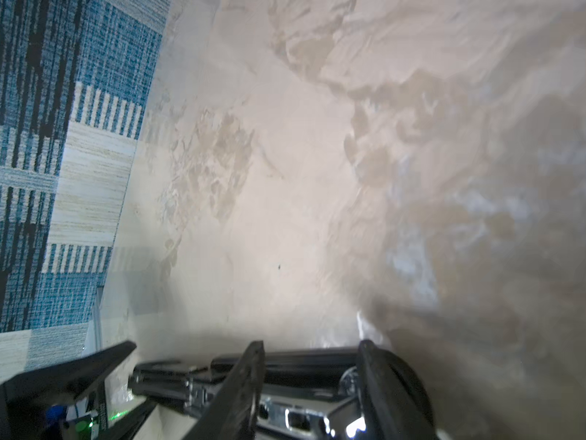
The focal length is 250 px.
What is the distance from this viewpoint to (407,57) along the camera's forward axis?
10.6cm

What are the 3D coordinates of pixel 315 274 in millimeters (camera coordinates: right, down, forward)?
(12, 28, 133)

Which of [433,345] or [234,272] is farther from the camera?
[234,272]

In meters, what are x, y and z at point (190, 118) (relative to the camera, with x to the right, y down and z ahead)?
(-0.122, -0.114, 0.306)

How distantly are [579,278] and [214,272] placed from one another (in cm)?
21.2

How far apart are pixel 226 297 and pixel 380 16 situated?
0.640 feet

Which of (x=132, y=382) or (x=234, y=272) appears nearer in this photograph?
(x=234, y=272)

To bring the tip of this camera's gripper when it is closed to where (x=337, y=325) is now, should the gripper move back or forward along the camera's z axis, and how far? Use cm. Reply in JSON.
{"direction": "forward", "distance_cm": 2.5}

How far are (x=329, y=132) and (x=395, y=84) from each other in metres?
0.040

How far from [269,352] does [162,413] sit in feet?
0.652

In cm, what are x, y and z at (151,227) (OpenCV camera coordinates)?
(-20.2, 1.0, 37.3)

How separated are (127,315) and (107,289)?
0.195m

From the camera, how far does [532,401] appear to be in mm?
67

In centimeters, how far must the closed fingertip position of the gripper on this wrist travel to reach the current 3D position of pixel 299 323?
4.4

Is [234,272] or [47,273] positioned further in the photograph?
[47,273]

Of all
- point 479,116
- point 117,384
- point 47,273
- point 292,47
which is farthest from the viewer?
point 47,273

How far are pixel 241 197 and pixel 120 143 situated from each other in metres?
0.512

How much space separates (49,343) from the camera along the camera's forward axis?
25.76 inches

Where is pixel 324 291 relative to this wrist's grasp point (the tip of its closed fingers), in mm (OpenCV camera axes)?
(10, -15, 33)

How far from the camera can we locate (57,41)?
45.4 centimetres

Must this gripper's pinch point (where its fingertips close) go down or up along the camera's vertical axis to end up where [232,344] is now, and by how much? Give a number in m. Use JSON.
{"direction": "down", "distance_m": 0.035}

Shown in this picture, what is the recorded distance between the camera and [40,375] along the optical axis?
223 millimetres

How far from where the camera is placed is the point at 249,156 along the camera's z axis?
195 millimetres

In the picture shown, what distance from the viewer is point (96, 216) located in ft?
1.957

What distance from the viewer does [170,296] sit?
0.284m

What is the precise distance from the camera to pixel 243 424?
7.4cm

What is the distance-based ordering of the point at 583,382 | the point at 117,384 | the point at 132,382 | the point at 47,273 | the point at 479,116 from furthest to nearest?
1. the point at 47,273
2. the point at 117,384
3. the point at 132,382
4. the point at 479,116
5. the point at 583,382
